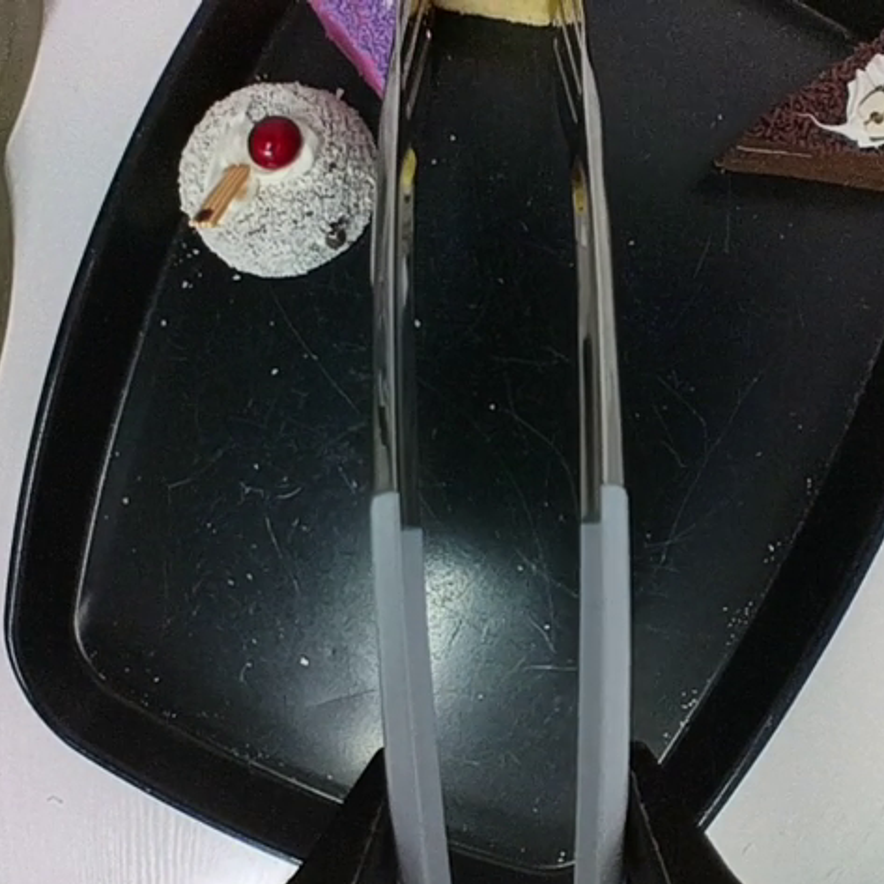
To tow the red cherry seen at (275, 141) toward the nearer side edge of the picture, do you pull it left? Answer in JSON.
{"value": "yes"}
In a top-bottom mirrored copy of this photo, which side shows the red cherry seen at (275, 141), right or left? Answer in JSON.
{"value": "left"}
